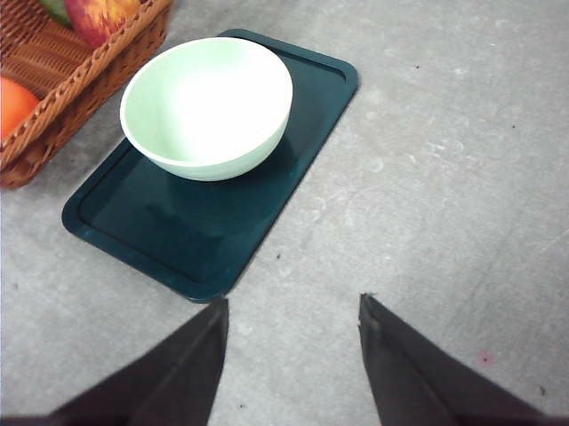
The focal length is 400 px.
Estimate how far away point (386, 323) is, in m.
0.104
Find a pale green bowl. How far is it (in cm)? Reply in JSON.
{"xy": [206, 106], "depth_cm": 36.4}
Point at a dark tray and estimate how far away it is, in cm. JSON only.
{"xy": [190, 234], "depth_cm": 32.0}
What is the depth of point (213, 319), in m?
0.107
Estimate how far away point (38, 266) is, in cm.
31.9
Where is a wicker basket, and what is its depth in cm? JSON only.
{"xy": [74, 77], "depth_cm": 32.9}
